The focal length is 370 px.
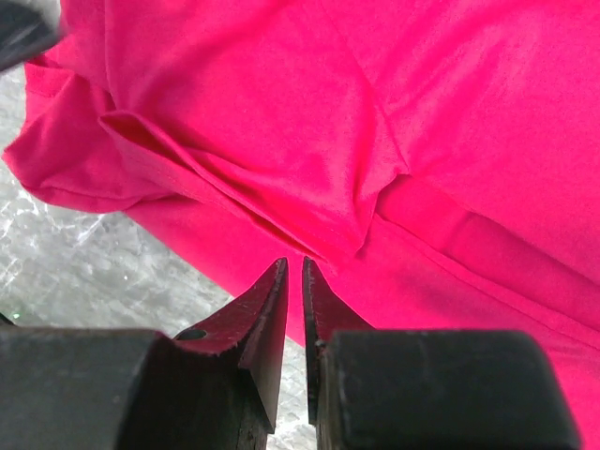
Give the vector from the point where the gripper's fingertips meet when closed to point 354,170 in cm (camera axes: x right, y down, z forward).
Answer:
(2.8, -4.4, 2.5)

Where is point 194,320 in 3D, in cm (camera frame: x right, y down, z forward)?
(-7.9, 6.8, 25.6)

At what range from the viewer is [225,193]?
19.8cm

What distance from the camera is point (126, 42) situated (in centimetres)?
19.4

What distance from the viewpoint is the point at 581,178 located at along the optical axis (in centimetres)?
16.0

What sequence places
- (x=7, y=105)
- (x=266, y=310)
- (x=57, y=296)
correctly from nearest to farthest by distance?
(x=266, y=310) < (x=7, y=105) < (x=57, y=296)

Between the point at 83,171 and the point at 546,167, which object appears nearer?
the point at 546,167

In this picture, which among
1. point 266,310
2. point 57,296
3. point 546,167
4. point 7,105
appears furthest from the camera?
point 57,296

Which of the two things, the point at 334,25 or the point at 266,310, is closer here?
the point at 266,310

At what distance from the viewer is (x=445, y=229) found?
0.181 meters

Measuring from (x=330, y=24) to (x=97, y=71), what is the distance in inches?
5.22

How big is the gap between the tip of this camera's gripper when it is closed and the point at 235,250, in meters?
0.082

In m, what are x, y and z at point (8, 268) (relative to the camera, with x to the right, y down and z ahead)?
(-0.254, 0.039, 0.309)

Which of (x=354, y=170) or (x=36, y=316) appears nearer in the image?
(x=354, y=170)

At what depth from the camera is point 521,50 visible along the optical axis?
6.20 inches

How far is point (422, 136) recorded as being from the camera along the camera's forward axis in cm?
16.6

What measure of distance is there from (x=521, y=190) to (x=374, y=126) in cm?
7.4

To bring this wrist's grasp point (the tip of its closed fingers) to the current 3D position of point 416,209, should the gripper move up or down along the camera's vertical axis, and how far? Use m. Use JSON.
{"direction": "up", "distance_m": 0.025}

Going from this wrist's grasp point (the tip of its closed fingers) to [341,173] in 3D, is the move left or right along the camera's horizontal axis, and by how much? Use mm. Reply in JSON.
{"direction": "right", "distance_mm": 22}

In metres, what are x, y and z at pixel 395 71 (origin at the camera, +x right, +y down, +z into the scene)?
(0.041, -0.070, 0.170)

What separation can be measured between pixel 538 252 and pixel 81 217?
293mm

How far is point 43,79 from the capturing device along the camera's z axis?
0.232 meters

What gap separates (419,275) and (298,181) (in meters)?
0.079

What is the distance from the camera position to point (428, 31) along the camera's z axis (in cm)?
16.3

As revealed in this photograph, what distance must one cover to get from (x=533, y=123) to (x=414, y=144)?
5.2 centimetres

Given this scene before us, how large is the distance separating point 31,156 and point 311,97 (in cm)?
16.9

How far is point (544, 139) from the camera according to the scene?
0.161 m
